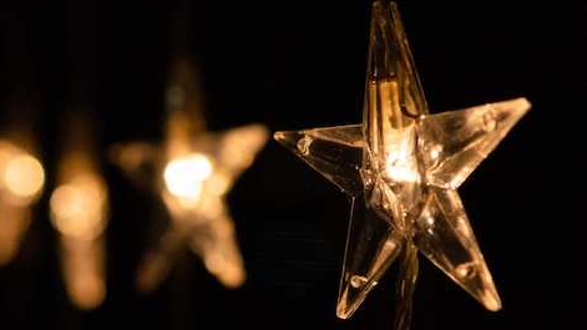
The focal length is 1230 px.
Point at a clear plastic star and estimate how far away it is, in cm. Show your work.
Position in the image: (406, 171)
Edges: (389, 1), (456, 283)
Span in the image = √((456 - 389)² + (283 - 1)²) = 290 px
True span ≈ 5.8 cm
Distance from the camera = focal length · true span / span in the image = 1230 · 5.8 / 290 = 24.6 cm
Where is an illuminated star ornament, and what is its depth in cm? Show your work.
Position in the image: (191, 184)
Edges: (186, 57), (223, 284)
Span in the image = √((223 - 186)² + (284 - 57)²) = 230 px
True span ≈ 6.1 cm
Distance from the camera = focal length · true span / span in the image = 1230 · 6.1 / 230 = 32.6 cm
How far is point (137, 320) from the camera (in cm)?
34.9
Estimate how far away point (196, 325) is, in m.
0.329
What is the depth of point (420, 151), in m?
0.244
